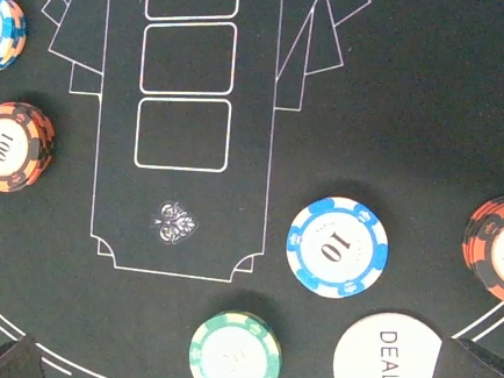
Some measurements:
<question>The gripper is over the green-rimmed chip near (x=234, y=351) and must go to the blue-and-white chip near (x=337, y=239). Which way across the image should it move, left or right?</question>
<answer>right</answer>
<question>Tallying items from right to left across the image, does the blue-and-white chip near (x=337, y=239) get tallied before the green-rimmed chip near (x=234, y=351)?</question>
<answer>yes</answer>
